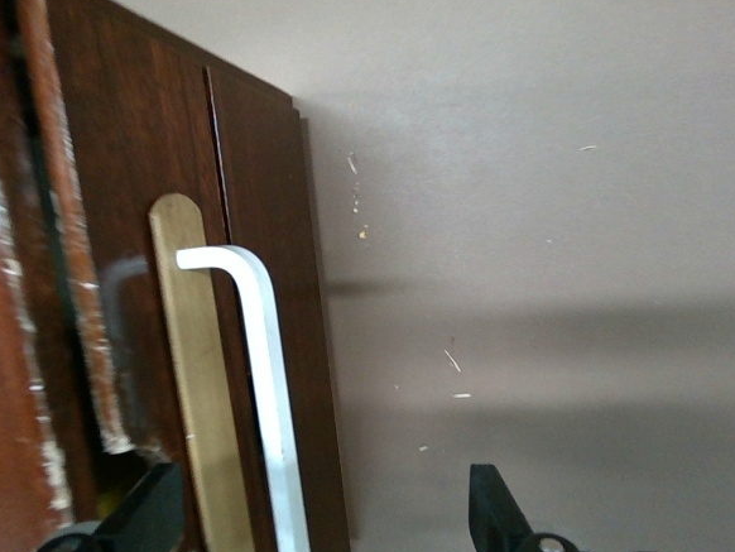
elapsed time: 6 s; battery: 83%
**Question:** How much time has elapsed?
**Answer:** The elapsed time is 6 seconds.

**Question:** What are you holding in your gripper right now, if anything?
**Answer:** Nothing

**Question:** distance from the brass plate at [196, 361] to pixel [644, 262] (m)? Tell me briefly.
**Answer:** Looks like 0.244 meters.

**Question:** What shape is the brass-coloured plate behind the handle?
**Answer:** Long strip with a rounded top

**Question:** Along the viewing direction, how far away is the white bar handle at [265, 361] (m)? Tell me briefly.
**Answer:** Estimated at 0.173 meters.

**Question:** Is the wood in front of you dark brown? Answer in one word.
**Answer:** Yes

